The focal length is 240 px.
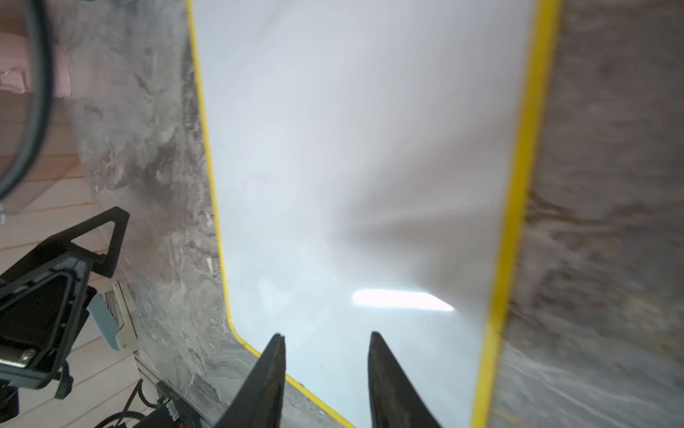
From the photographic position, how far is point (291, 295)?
0.618ft

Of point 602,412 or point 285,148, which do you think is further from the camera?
point 285,148

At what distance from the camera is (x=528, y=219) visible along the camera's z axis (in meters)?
0.091

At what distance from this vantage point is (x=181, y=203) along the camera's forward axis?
0.932 ft

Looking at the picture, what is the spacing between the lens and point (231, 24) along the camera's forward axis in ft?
0.552

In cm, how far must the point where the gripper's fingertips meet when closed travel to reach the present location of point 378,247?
5.7

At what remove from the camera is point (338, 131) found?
13.3cm

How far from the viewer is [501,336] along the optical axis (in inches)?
4.12

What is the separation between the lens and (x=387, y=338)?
142mm

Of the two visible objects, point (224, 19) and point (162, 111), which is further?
point (162, 111)

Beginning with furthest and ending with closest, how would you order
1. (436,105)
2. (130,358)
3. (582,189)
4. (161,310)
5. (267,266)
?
(130,358)
(161,310)
(267,266)
(436,105)
(582,189)

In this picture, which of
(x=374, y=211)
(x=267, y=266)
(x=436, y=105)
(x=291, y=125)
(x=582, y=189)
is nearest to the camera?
(x=582, y=189)

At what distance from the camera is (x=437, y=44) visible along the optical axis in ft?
0.317

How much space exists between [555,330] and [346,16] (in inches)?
6.15

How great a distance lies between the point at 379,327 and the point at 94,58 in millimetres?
548

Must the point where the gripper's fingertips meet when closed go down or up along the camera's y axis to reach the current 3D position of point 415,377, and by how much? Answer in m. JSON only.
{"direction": "down", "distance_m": 0.037}

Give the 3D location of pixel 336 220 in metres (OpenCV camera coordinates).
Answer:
(0.005, 0.005, 0.147)

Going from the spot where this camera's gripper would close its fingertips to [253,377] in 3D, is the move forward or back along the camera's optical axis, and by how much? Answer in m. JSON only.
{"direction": "back", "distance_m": 0.024}

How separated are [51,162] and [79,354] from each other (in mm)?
445

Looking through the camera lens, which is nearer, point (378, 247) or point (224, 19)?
point (378, 247)

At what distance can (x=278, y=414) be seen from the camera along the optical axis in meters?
0.083

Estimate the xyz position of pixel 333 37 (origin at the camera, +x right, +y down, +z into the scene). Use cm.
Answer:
(0.3, -8.3, 12.3)

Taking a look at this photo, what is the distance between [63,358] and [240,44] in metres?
0.242

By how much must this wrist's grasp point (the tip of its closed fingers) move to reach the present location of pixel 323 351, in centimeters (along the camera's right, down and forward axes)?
(-0.4, 4.7, 8.4)

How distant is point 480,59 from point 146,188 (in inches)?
16.09

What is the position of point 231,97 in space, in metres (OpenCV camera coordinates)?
(-0.074, -0.081, 0.184)
